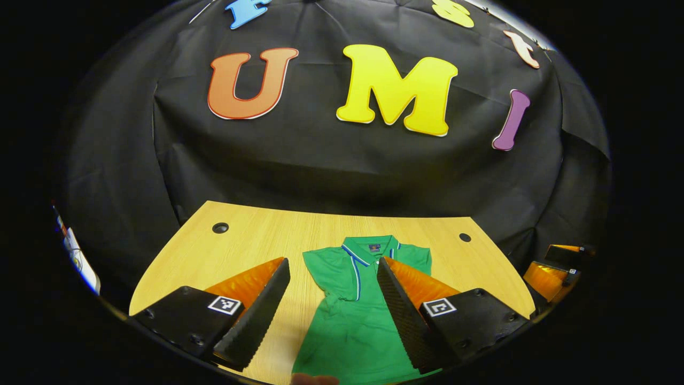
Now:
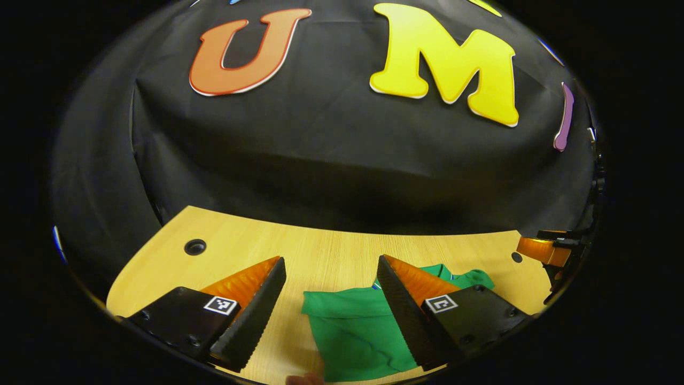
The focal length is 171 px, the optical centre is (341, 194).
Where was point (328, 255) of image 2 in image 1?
[316, 233]
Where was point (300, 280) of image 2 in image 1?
[300, 247]
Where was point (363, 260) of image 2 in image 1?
[337, 234]
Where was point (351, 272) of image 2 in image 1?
[327, 239]
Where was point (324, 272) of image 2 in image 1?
[314, 242]
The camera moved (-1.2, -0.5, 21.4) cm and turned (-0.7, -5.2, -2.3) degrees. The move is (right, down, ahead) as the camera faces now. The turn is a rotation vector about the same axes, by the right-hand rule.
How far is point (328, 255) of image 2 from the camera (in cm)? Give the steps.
Match in image 1: (316, 233)
Lens distortion: too large to triangulate
Depth: about 30.1 cm
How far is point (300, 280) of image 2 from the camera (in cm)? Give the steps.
Match in image 1: (300, 247)
Lens distortion: too large to triangulate
Depth: about 24.2 cm
